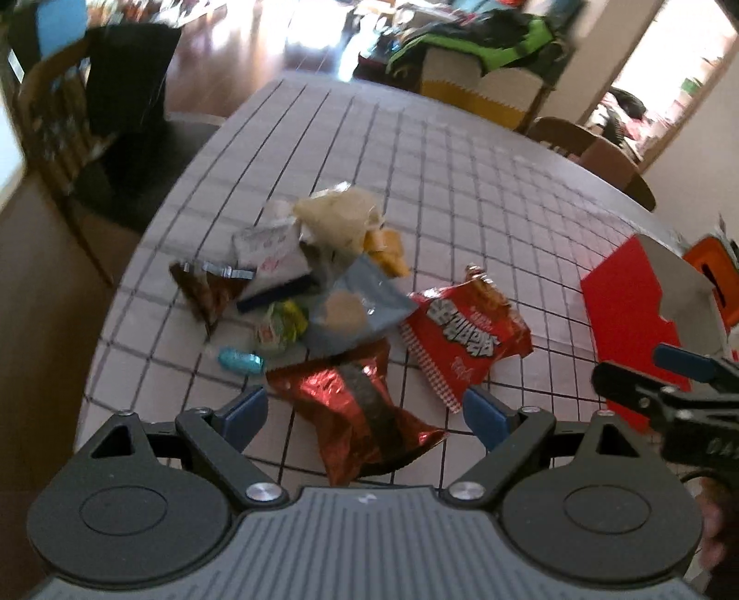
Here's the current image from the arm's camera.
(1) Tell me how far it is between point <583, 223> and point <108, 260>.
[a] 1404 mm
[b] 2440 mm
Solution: [a] 1404 mm
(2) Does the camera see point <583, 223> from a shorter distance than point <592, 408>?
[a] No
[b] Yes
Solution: [a] No
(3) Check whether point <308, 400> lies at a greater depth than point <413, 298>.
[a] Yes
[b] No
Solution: [b] No
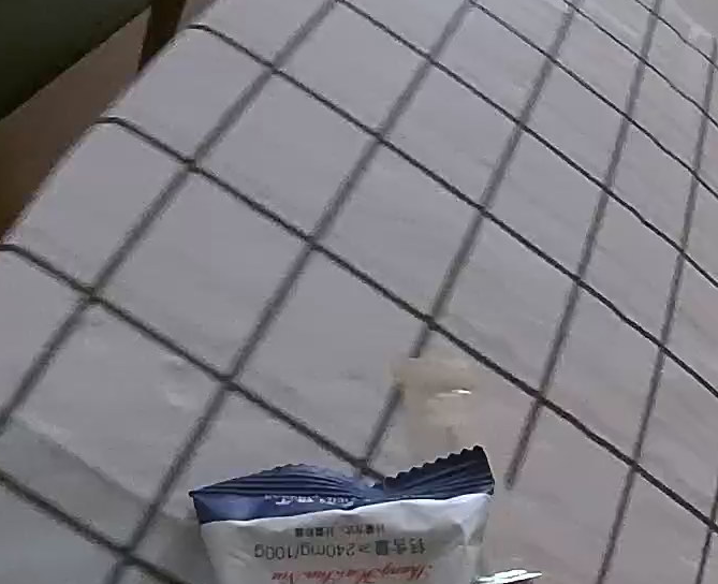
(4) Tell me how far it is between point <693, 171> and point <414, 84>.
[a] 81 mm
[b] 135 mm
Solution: [b] 135 mm
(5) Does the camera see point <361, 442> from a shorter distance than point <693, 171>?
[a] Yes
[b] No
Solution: [a] Yes
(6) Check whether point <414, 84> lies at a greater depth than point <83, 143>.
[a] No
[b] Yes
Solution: [b] Yes
